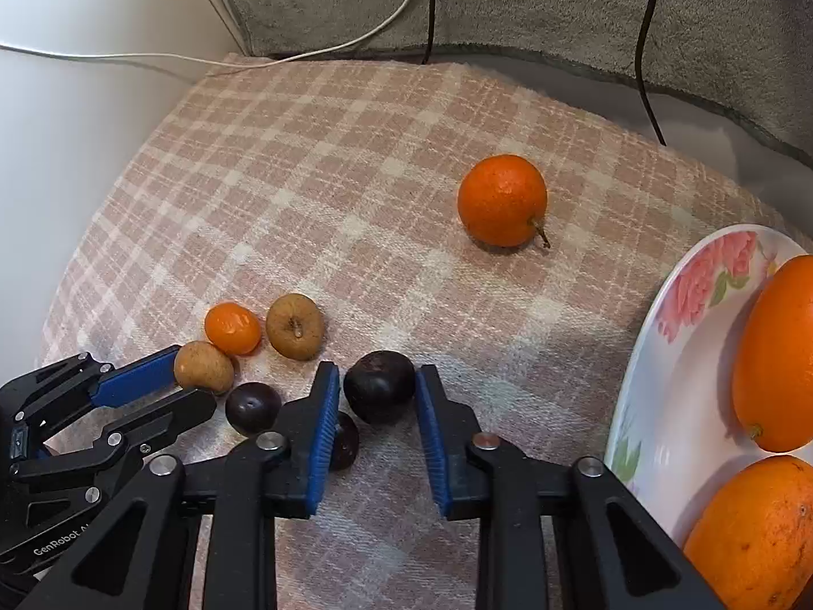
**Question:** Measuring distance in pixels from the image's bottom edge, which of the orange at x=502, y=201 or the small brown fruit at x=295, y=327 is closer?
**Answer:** the small brown fruit

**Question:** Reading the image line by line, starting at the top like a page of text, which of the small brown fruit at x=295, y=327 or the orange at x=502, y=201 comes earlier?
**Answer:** the orange

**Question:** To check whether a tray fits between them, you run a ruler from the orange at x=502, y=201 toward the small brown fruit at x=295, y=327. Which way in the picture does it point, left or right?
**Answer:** left

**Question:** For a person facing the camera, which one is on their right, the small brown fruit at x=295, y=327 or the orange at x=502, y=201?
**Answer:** the small brown fruit

